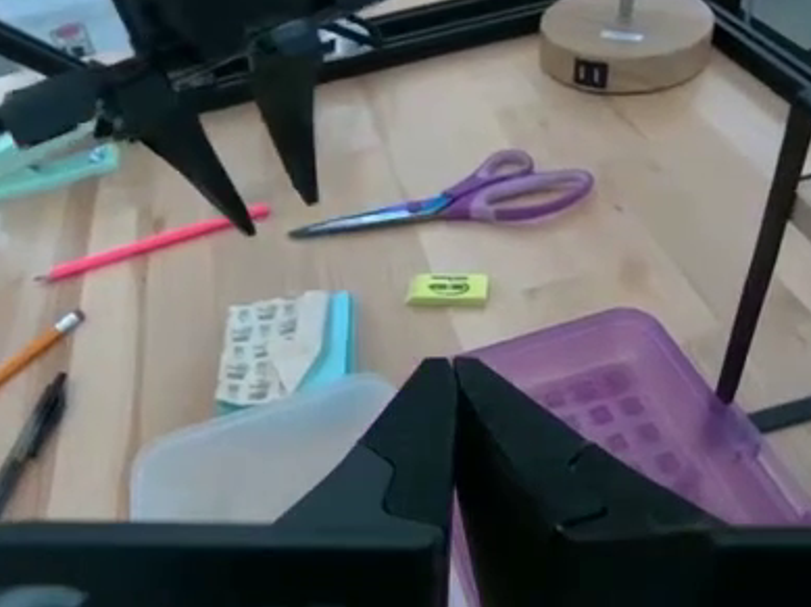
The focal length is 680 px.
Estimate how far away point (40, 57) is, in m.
0.555
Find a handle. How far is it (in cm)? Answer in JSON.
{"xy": [557, 188], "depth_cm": 46.8}
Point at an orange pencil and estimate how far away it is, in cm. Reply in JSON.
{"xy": [71, 320], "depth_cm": 43.7}
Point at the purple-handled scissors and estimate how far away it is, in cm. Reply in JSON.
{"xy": [501, 182], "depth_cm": 46.7}
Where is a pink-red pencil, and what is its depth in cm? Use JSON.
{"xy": [174, 236], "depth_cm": 48.5}
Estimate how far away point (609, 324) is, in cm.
34.5
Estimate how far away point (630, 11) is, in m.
0.552
